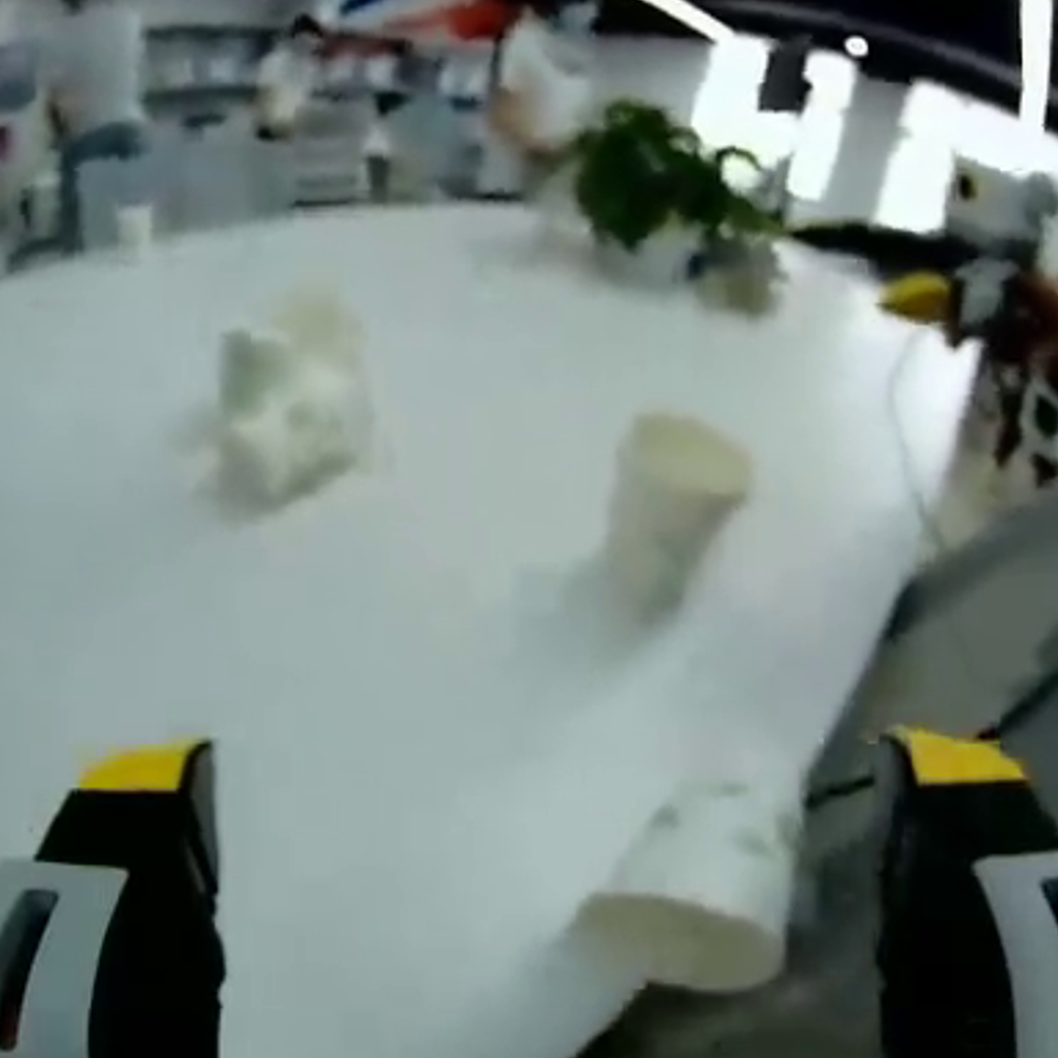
Input: Length of the paper cup at (646,563) (longest side)?
Output: 10.3 centimetres
Input: Along the viewing direction, how far away is the paper cup at (646,563)?
Output: 30.8 centimetres
Input: Distance from the paper cup at (646,563) to the potted plant at (657,202)?
Output: 71.9 centimetres
Input: Is the width of the paper cup at (646,563) above 10 centimetres? True or false?
Output: False
